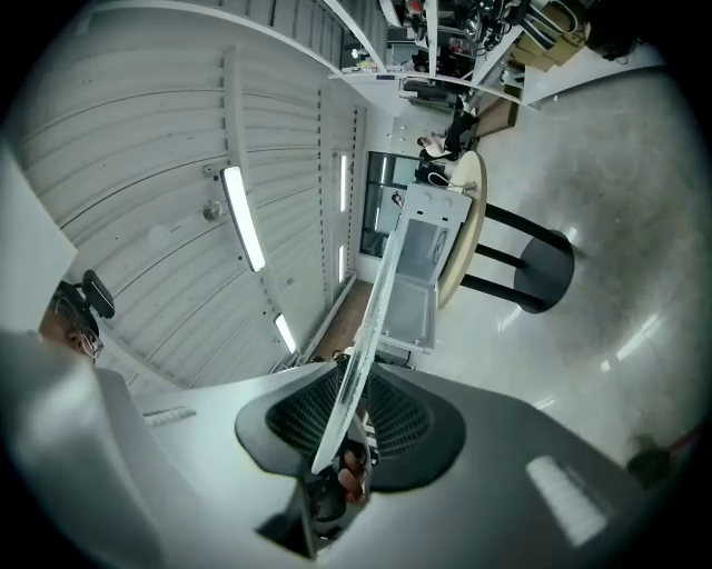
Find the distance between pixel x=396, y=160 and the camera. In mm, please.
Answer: 4256
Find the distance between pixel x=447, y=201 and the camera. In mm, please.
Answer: 561
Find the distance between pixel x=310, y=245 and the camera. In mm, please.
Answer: 3811
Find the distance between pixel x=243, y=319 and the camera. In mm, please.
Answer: 2457
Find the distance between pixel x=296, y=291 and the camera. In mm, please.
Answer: 3790
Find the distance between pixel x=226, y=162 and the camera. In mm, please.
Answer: 1396
